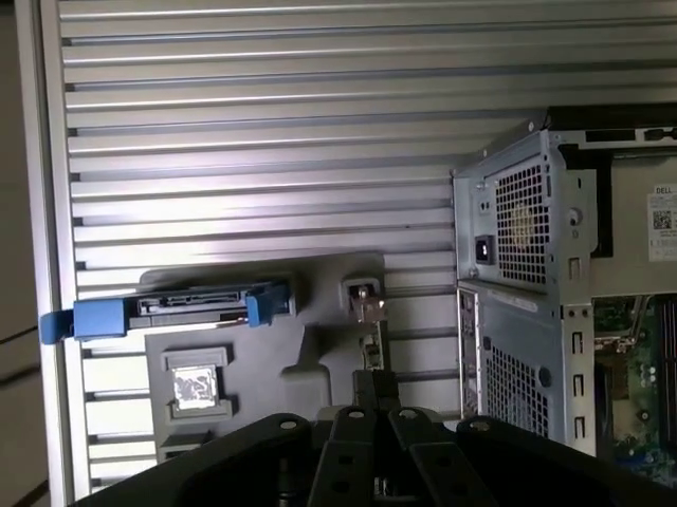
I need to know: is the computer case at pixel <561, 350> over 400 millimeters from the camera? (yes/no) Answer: No
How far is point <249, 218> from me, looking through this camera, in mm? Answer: 376 millimeters
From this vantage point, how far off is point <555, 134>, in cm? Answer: 21.5 centimeters
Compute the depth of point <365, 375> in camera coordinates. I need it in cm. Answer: 16.2 centimeters
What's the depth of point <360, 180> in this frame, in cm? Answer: 37.8 centimeters
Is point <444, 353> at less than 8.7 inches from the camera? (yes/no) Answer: No
